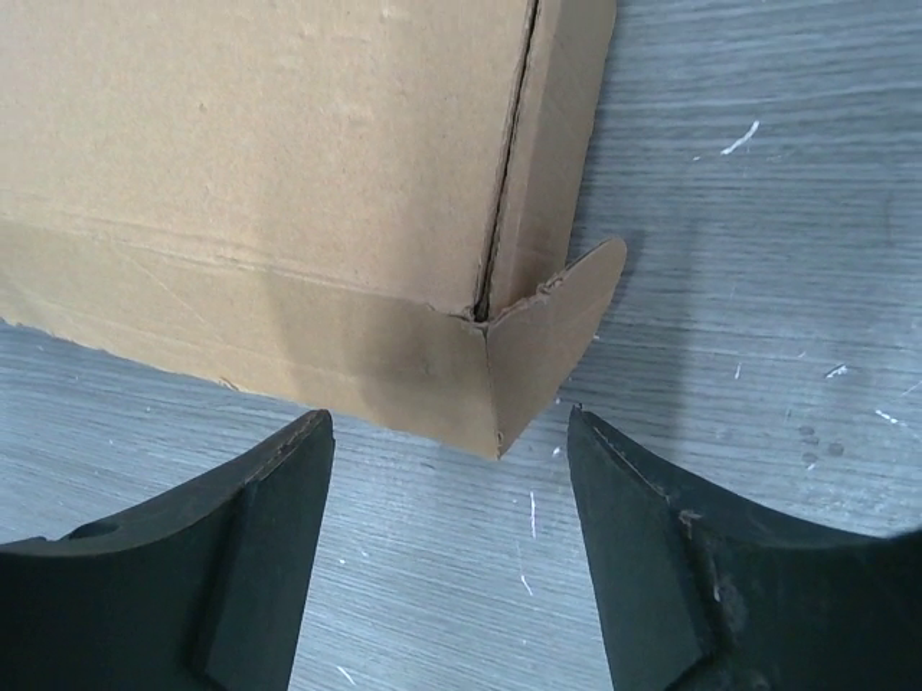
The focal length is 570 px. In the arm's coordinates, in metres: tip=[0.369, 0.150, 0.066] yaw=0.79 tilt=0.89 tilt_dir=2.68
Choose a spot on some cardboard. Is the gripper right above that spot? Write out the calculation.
Cardboard: pixel (298, 200)
Going straight down, the gripper lands at: (445, 419)
Offset right in the image ~ -0.034 m
Offset up in the image ~ 0.057 m
Image right, in the arm's axes = (cos(yaw), sin(yaw)) = (cos(0.79), sin(0.79)) = (0.704, 0.710)
Image up, in the arm's axes = (-sin(yaw), cos(yaw)) = (-0.710, 0.704)
Move = offset right * image right + offset up * image up = -0.034 * (0.704, 0.710) + 0.057 * (-0.710, 0.704) = (-0.064, 0.016) m
Target = tip + move = (0.369, 0.150) + (-0.064, 0.016) = (0.305, 0.166) m
Distance to move = sqrt((-0.064)**2 + 0.016**2) = 0.066 m
Lined up (within 0.02 m)? 0.066 >= 0.02, so no
